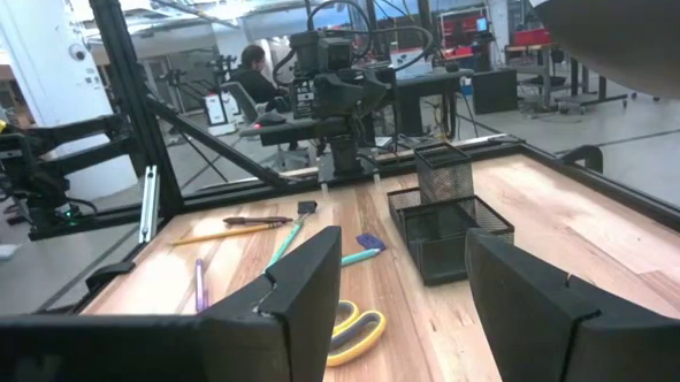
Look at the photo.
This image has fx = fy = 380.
Input: Sweeping your eyes right to left across the picture, which one do you see second, the teal pen at (x=366, y=254) or the translucent purple pen at (x=200, y=293)?
Output: the translucent purple pen
Input: Answer true or false: in the wrist camera view, the gripper is to the right of the translucent purple pen at (x=200, y=293).
Output: true
